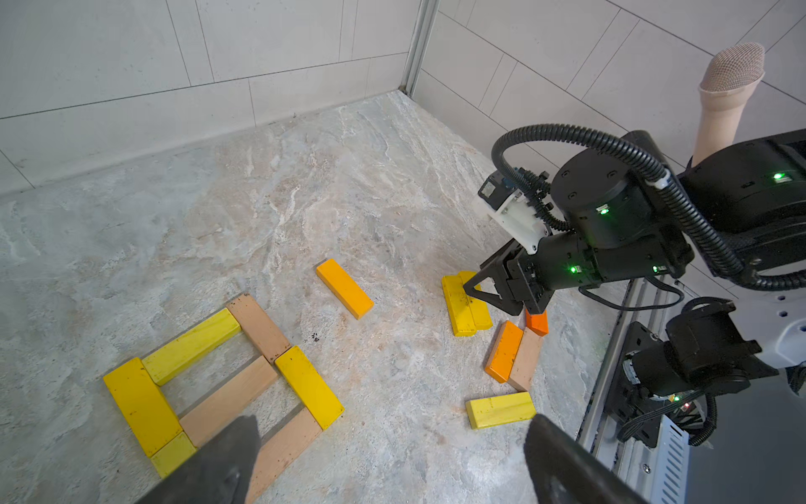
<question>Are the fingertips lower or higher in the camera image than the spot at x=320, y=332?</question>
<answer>lower</answer>
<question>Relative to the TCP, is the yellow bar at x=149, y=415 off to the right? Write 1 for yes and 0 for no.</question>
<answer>0</answer>
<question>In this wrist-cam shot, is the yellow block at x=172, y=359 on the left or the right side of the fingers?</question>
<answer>left</answer>
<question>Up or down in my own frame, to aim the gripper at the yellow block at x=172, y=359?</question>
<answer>down</answer>
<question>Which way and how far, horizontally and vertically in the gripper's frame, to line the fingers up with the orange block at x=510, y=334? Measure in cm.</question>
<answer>17.4 centimetres to the right, 18.5 centimetres down</answer>
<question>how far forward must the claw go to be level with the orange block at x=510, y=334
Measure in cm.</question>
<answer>26.0 centimetres</answer>
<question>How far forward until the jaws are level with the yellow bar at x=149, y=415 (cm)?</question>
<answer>11.2 centimetres</answer>
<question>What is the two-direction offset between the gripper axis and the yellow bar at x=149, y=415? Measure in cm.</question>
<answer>22.5 centimetres to the left, 14.8 centimetres down</answer>
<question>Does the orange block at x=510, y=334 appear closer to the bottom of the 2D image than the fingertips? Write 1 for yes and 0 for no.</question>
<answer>0</answer>
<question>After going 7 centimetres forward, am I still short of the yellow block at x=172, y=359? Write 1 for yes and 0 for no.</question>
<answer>1</answer>
